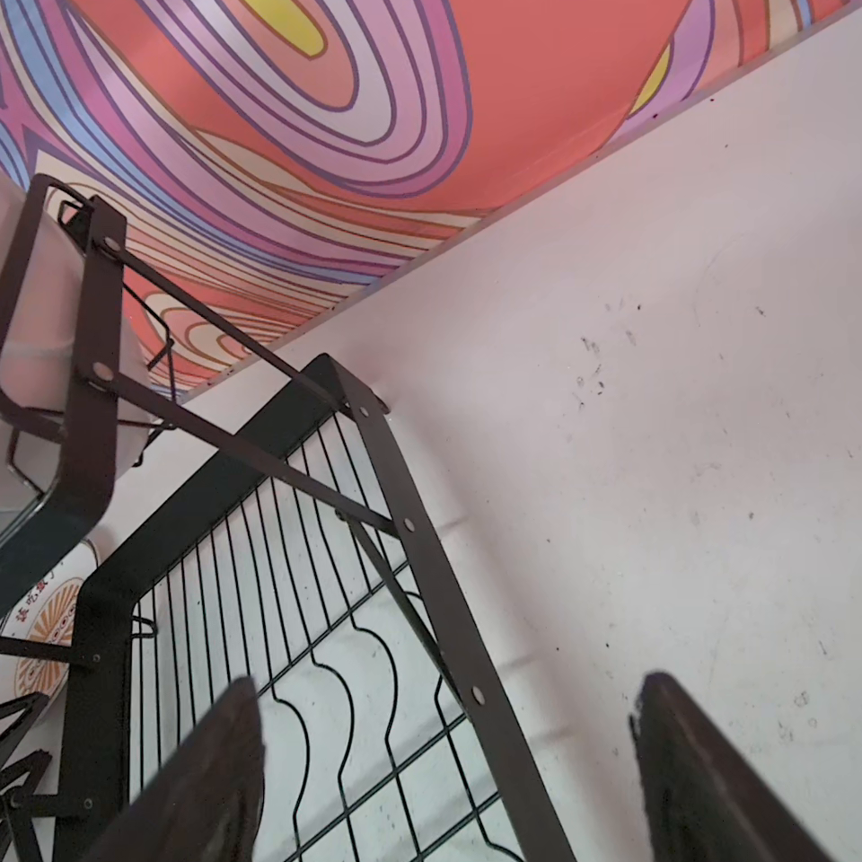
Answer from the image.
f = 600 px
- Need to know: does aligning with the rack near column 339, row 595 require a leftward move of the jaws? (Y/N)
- Y
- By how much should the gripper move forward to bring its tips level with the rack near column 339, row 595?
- 0.225 meters
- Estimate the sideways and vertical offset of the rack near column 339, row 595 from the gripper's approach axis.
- 0.060 meters to the left, then 0.213 meters down
